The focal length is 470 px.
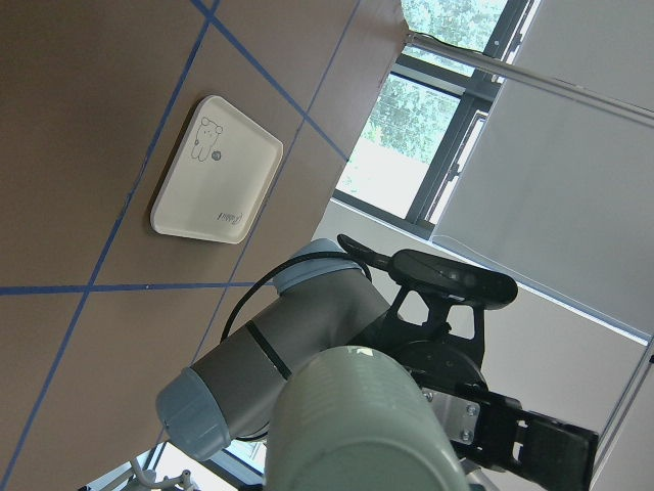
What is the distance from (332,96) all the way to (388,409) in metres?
1.014

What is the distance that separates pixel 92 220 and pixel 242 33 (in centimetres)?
34.0

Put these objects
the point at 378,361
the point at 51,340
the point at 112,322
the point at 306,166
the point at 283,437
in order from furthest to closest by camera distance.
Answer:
the point at 306,166 → the point at 112,322 → the point at 51,340 → the point at 378,361 → the point at 283,437

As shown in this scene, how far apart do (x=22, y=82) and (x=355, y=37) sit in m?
0.754

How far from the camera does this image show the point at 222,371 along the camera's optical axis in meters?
0.418

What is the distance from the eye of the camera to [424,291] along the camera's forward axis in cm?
35.4

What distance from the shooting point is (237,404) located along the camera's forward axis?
41.0 centimetres

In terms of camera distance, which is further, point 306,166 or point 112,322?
point 306,166

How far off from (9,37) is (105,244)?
11.33 inches

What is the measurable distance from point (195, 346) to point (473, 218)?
1745 millimetres

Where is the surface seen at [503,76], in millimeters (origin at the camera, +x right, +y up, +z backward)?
(465, 452, -1252)

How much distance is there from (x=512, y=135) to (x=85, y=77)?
7.231 feet

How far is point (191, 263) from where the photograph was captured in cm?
85.3

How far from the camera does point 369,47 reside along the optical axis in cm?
113.8

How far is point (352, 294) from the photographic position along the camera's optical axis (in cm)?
43.8

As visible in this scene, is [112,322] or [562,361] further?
[562,361]

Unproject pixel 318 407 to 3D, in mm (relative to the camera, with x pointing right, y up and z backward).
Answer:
(-3, -47, -138)

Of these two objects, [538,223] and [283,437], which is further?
[538,223]

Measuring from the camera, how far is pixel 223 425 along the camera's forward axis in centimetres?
40.7

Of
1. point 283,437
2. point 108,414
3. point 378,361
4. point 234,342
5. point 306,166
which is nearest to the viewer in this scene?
point 283,437

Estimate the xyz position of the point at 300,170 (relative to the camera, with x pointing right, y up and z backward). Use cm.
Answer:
(-6.1, 17.9, -110.2)

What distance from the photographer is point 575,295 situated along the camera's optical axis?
2219 millimetres

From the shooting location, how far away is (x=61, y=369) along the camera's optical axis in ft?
2.182
